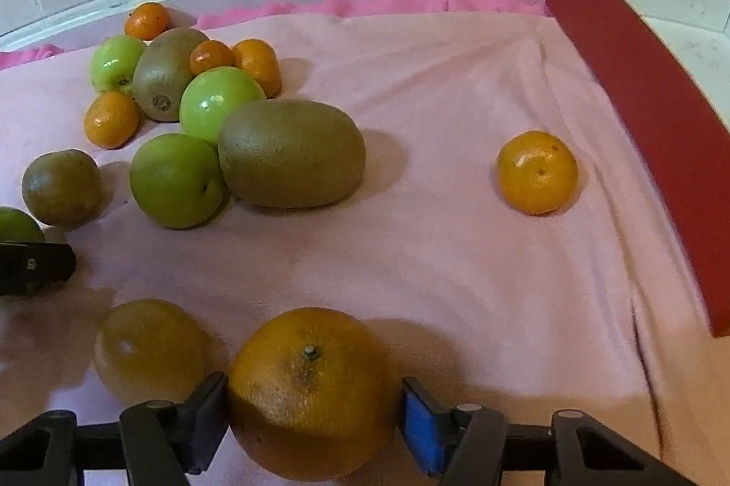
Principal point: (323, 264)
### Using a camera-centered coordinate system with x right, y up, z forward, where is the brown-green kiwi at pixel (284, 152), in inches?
-0.5, 2.1, 7.8

